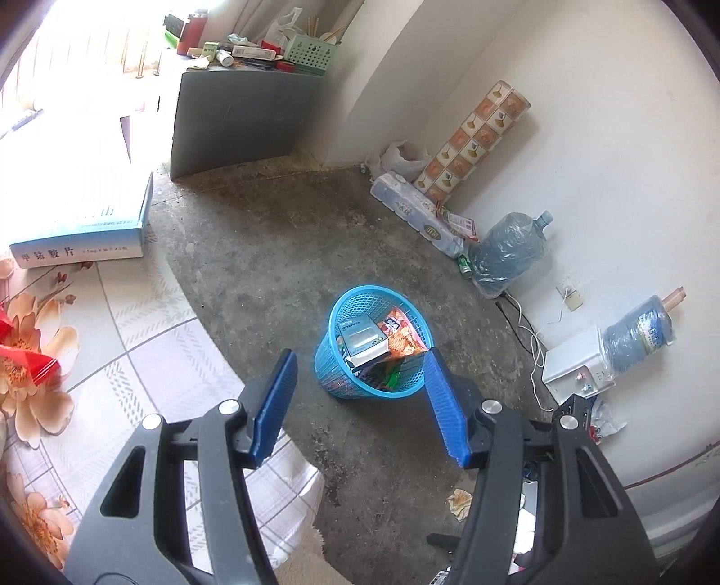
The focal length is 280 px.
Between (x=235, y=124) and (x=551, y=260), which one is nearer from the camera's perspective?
(x=235, y=124)

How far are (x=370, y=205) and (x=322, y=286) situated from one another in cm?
52.9

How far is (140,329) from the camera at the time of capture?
13.2cm

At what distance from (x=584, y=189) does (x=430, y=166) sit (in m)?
0.80

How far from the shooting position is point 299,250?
868 millimetres

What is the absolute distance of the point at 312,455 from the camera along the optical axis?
21.89 inches

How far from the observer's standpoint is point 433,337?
0.94m

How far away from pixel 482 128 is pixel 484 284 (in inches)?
28.69

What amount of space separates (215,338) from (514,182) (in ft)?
4.68

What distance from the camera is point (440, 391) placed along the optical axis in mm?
92

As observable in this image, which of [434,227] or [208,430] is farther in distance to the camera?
[434,227]

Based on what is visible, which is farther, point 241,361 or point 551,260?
point 551,260

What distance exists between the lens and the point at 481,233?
1.39m

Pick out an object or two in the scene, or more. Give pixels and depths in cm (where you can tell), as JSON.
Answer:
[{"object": "grey cable box", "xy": [362, 336]}, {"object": "red wrapper", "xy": [27, 365]}, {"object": "blue-and-white box", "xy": [80, 224]}, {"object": "floral cloth", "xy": [135, 359], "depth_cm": 12.2}, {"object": "blue mesh basket", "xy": [329, 372]}]

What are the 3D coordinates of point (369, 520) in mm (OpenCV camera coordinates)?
(18, 587, 507)

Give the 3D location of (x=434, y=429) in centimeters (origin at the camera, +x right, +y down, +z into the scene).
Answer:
(22.3, 43.6, 74.3)

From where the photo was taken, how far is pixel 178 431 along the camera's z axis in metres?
0.06

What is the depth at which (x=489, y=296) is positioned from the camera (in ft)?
4.14
